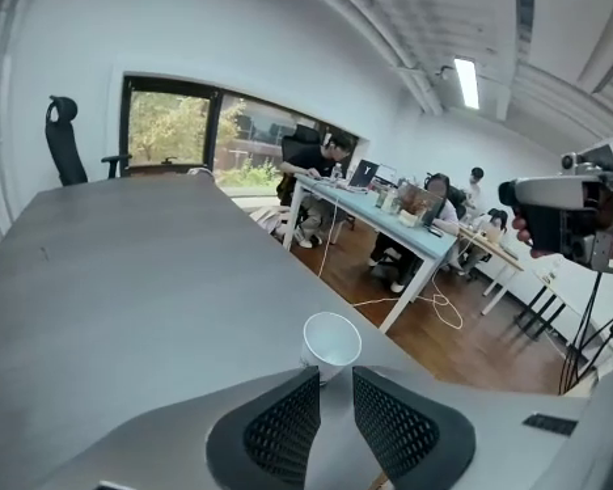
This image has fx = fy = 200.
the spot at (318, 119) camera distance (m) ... 2.56
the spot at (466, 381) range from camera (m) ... 0.97
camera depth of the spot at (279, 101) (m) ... 2.07
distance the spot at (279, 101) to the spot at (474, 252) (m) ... 3.34
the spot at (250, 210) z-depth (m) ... 2.40
